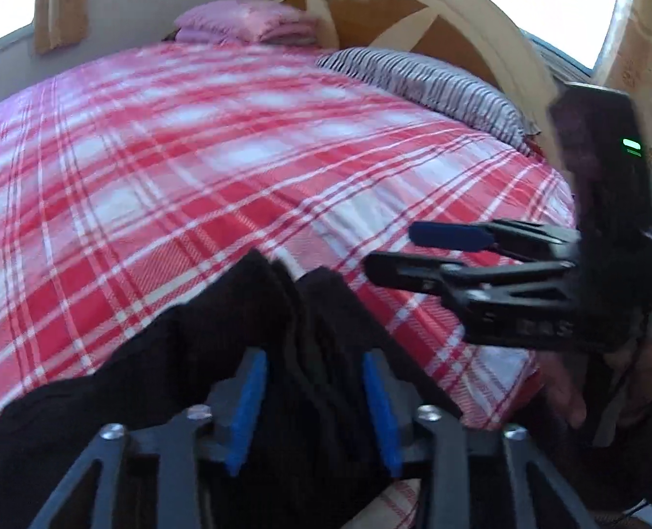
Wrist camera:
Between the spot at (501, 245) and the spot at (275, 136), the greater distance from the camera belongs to the spot at (275, 136).
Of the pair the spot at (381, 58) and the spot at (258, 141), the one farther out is the spot at (381, 58).
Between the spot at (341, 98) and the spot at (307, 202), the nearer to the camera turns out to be the spot at (307, 202).
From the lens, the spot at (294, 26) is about 872 mm away.
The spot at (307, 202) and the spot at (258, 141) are 147 mm apart.
